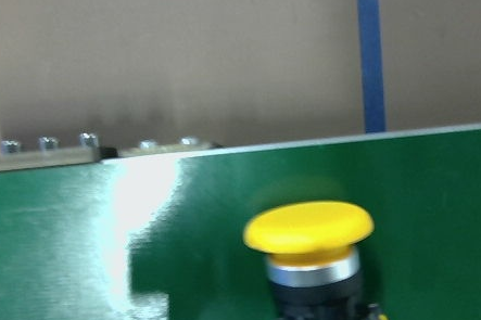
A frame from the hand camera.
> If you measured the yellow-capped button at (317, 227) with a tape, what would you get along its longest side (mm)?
44
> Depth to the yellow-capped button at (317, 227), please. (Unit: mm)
166
